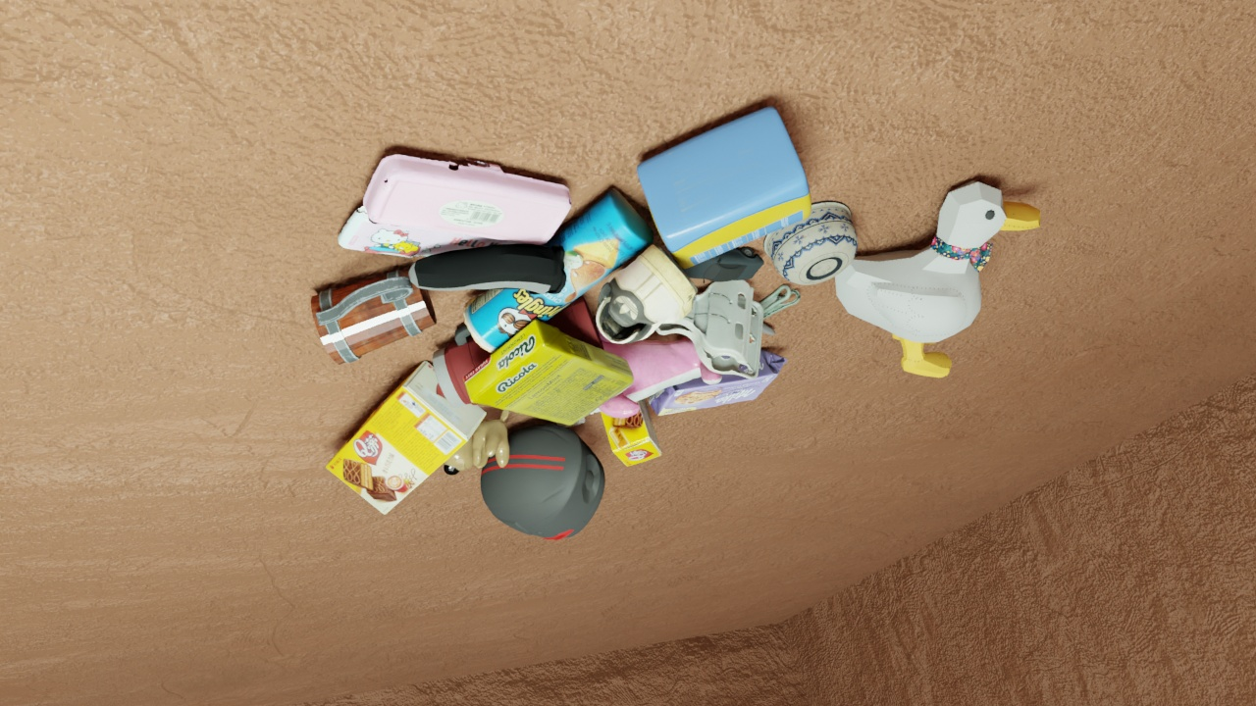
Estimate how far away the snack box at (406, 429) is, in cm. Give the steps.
Opposite edges: (432, 364), (332, 474)
Actual span parallel to the image plane ≈ 19.8 cm
Span in pixels = √((432 − 332)² + (474 − 364)²) = 149 px
Focal length ≈ 900 px
Depth = focal length × actual span ÷ span in pixels = 900 × 19.8 ÷ 149 = 119.6 cm
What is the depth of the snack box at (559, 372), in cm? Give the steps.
Opposite edges: (489, 355), (628, 387)
Actual span parallel to the image plane ≈ 16.8 cm
Span in pixels = √((628 − 489)² + (387 − 355)²) = 143 px
Depth = focal length × actual span ÷ span in pixels = 900 × 16.8 ÷ 143 = 105.7 cm
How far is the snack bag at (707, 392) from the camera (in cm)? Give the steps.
Opposite edges: (653, 412), (785, 360)
Actual span parallel to the image plane ≈ 21.7 cm
Span in pixels = √((785 − 653)² + (412 − 360)²) = 142 px
Depth = focal length × actual span ÷ span in pixels = 900 × 21.7 ÷ 142 = 137.5 cm
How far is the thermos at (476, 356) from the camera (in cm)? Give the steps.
Opposite edges: (433, 365), (587, 302)
Actual span parallel to the image plane ≈ 20.4 cm
Span in pixels = √((587 − 433)² + (365 − 302)²) = 166 px
Depth = focal length × actual span ÷ span in pixels = 900 × 20.4 ÷ 166 = 110.6 cm
